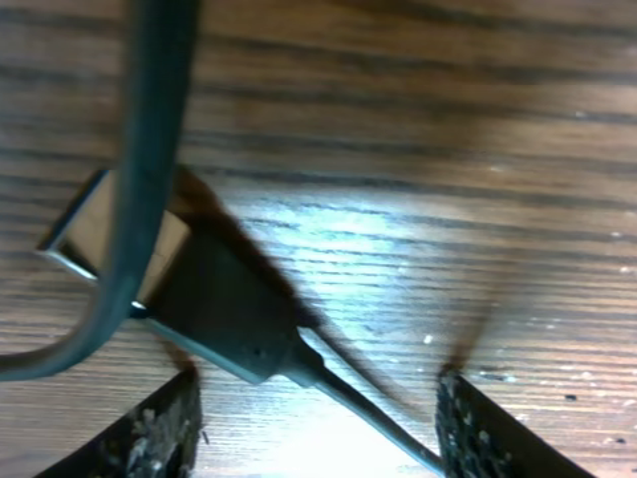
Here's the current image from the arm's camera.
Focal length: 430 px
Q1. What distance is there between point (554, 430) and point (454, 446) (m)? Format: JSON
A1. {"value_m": 0.051}

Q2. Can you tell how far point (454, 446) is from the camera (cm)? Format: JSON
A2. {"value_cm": 8.1}

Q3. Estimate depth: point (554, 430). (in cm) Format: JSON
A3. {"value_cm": 11.4}

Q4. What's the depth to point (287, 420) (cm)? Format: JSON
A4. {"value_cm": 11.3}

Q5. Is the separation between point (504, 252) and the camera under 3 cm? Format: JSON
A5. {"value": false}

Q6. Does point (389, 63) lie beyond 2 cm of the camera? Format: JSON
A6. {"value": true}

